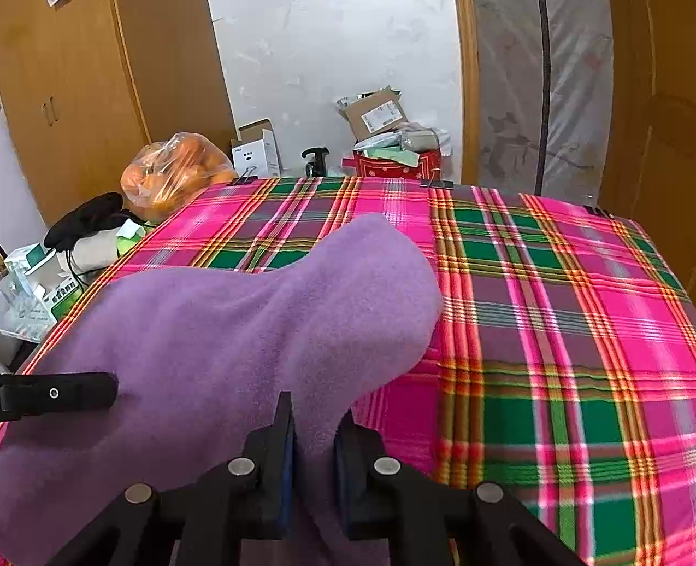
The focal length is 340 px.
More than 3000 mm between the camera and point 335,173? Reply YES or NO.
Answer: NO
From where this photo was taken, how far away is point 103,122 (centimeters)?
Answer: 75.4 cm
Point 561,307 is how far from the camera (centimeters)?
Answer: 26.1 cm
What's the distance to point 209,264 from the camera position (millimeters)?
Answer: 351 mm
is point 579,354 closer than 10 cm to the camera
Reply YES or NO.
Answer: NO
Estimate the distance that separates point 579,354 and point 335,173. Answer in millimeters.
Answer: 1250 mm
